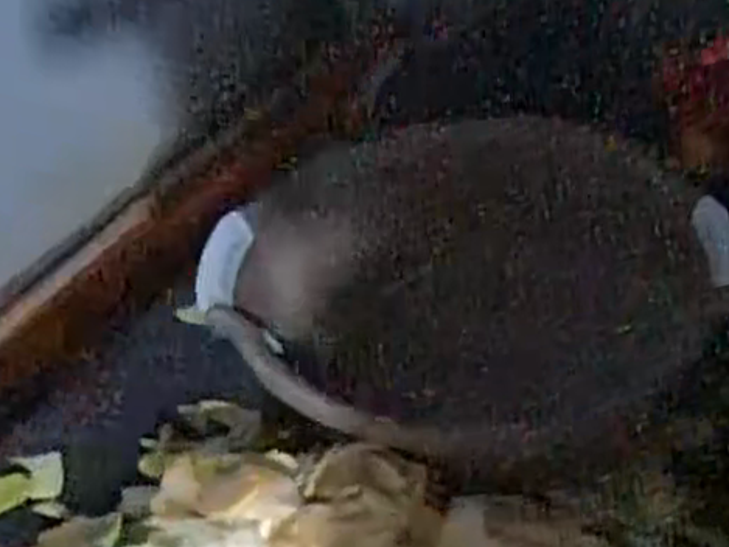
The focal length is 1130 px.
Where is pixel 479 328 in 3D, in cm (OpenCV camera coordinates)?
(8.9, 4.3, 86.7)

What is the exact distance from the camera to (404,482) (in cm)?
73.4

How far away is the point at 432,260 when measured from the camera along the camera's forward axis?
82.3 centimetres

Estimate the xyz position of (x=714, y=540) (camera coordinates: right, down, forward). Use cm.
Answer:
(24.0, 18.4, 75.2)

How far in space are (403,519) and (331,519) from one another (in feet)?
0.152

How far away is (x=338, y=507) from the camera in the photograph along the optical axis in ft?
2.295

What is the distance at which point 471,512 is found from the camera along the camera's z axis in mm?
723

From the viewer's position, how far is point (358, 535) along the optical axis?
68.7 centimetres

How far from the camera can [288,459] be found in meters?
0.779

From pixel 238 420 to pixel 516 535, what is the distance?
25.8 cm

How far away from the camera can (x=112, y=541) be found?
73.1 centimetres

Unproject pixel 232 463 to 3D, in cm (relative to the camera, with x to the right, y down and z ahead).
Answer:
(-8.3, 12.2, 74.1)

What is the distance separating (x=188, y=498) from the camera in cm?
72.4

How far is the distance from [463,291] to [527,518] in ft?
0.602

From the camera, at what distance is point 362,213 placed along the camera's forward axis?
0.823 metres
